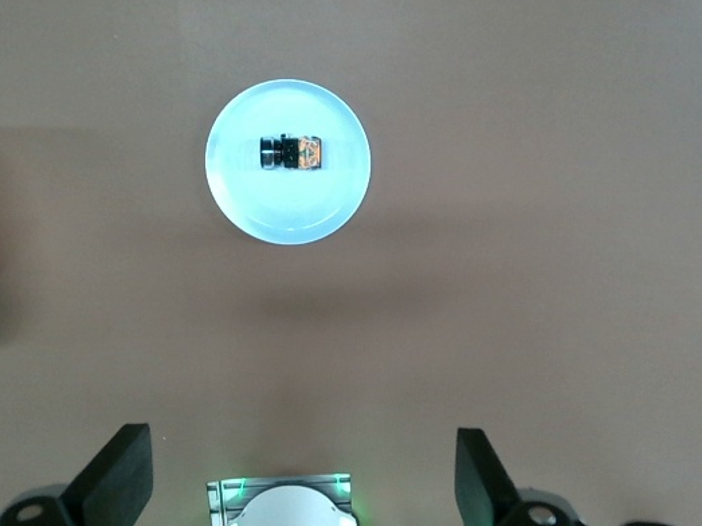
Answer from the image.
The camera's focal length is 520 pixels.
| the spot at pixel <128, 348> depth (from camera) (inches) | 25 |
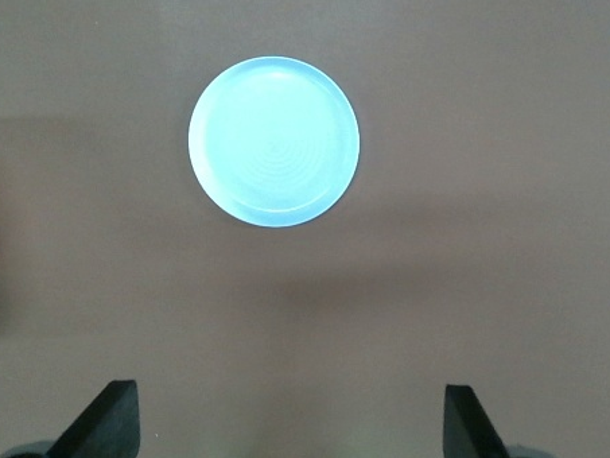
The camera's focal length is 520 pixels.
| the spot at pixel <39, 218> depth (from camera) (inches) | 24 |
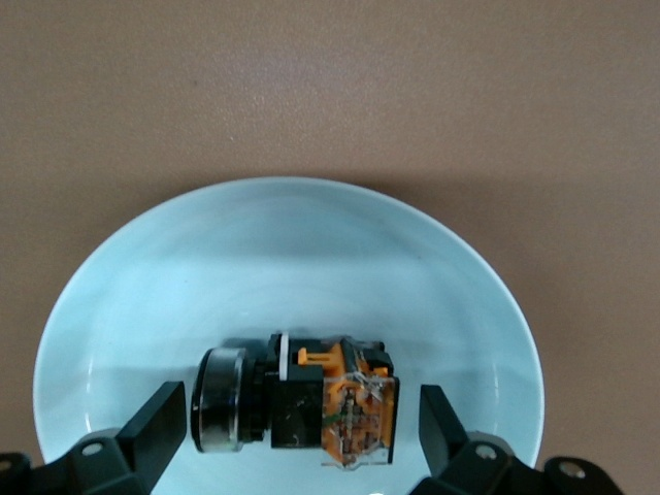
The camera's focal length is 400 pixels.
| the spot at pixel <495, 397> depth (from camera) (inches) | 6 |
